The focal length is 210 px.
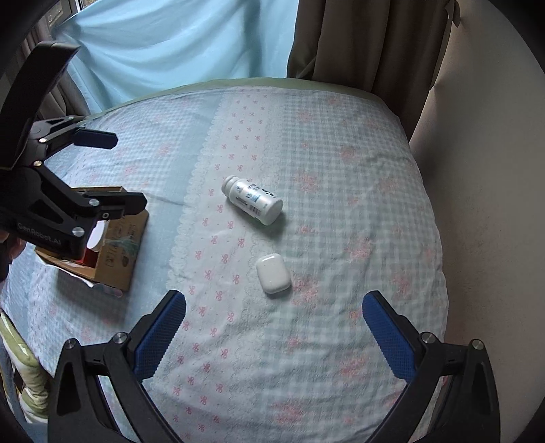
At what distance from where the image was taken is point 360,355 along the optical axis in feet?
0.833

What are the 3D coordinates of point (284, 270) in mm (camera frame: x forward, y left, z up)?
(303, -18, -53)

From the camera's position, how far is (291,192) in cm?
36.9

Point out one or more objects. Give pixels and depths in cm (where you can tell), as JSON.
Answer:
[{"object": "box", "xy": [119, 245], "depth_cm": 28.4}, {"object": "light blue drape", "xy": [170, 41]}, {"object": "beige wall", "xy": [494, 204]}]

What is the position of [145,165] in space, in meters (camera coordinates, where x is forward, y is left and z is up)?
(0.418, 0.306, 0.166)

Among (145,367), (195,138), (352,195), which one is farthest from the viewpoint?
(195,138)

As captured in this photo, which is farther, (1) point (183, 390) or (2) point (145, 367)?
(1) point (183, 390)

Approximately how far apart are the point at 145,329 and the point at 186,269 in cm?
26.8

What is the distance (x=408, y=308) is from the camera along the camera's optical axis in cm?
27.5

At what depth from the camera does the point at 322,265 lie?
0.316 m

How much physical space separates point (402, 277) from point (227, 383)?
32.6 cm

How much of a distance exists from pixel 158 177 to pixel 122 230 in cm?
16.2

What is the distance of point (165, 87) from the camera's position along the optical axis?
73.4 centimetres

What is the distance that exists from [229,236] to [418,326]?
1.187ft

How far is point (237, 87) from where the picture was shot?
51.1 cm

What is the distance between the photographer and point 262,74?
710mm

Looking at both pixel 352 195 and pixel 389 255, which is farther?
pixel 352 195

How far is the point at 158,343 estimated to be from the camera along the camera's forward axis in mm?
77
